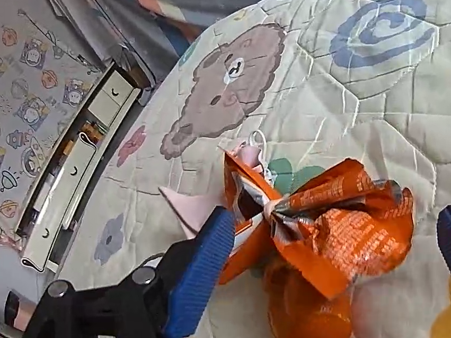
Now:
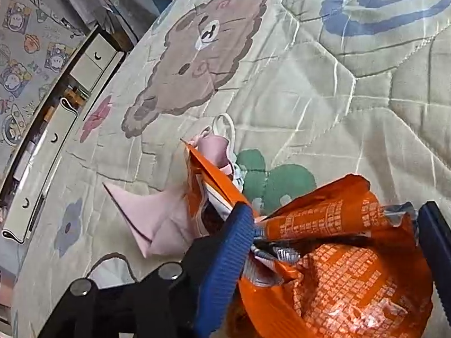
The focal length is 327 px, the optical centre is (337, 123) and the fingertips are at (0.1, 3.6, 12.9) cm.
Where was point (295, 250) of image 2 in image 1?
[311, 216]
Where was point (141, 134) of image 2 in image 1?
[181, 155]
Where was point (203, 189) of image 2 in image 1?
[238, 183]
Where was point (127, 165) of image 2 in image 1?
[168, 181]
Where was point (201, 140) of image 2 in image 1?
[239, 151]
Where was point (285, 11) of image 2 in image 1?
[301, 49]
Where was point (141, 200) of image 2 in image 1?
[191, 199]
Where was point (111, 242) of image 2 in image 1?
[156, 245]
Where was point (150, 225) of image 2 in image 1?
[197, 220]
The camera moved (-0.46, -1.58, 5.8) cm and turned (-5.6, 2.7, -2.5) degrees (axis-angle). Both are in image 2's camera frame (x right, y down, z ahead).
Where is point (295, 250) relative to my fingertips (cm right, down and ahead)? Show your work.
Match in image 1: (311, 216)
Lens distortion: too large to triangulate
Estimated depth: about 10.5 cm
Right of the camera: about -1.4 cm
Down from the camera: about 4.3 cm
Offset = (right, down, depth) - fingertips = (-1.4, 4.3, 10.5) - (0.1, 3.6, 12.9) = (-1.5, 0.7, -2.4) cm
Between the fingers? maybe
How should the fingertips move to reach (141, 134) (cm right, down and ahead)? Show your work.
Match in image 1: (181, 155)
Lens distortion: too large to triangulate
Estimated depth: about 27.8 cm
Right of the camera: about -19.2 cm
Down from the camera: about 1.1 cm
Offset = (right, down, depth) - fingertips = (-19.2, 1.1, 27.8) - (0.1, 3.6, 12.9) = (-19.3, -2.5, 14.9) cm
Between the fingers? no
